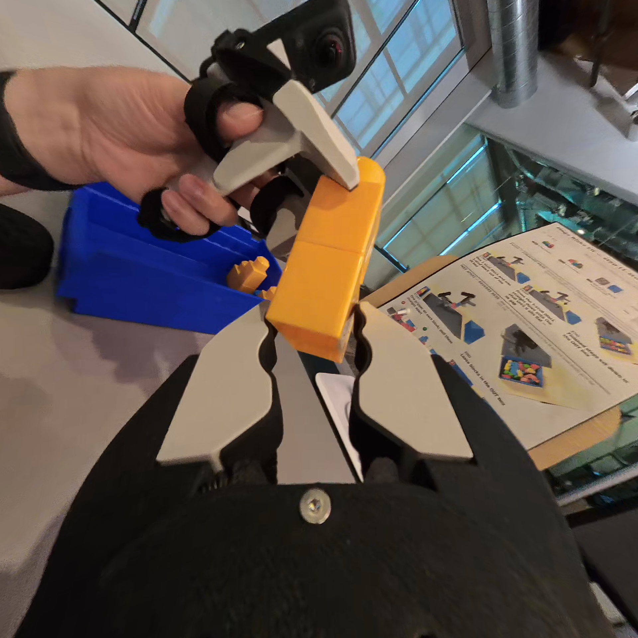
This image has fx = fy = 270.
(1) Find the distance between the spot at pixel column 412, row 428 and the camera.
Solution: Somewhere near 6.8 centimetres.
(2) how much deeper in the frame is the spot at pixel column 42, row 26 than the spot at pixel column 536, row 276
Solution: That's about 118.3 centimetres.
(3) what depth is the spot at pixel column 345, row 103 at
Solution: About 270.5 centimetres.
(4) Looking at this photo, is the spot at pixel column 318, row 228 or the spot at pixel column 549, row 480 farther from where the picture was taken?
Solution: I think the spot at pixel column 549, row 480.
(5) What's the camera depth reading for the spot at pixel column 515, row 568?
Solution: 4.3 centimetres from the camera.
